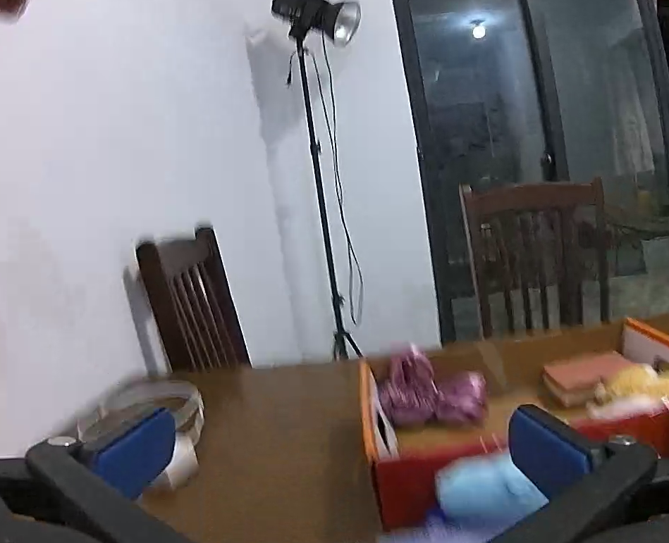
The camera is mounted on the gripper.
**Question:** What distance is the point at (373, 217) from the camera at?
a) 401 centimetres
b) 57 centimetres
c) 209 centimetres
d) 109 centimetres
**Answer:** c

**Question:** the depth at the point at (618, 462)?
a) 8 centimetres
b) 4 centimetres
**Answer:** a

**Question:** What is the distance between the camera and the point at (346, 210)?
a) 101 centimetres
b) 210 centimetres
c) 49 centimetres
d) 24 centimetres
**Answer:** b

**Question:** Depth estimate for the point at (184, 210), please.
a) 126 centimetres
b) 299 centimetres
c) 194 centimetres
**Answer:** a

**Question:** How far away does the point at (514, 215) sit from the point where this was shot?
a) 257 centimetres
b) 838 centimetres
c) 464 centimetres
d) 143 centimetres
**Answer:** d

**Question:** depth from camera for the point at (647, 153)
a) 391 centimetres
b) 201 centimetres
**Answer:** b

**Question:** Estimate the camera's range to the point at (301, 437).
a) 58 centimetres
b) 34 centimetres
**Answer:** a

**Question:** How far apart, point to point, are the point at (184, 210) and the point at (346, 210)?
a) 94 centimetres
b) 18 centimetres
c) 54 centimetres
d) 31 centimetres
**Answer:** a

